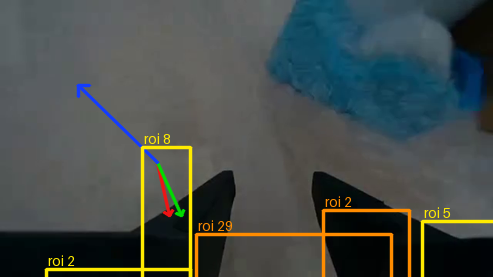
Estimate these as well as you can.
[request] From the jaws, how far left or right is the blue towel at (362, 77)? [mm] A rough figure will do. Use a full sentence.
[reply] The TCP must translate sideways to align with the blue towel at (362, 77), by 55 millimetres to the right.
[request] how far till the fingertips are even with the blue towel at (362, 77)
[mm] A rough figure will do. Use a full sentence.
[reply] Depth-wise, along the approach, the blue towel at (362, 77) lies in front of the fingers by 51 millimetres.
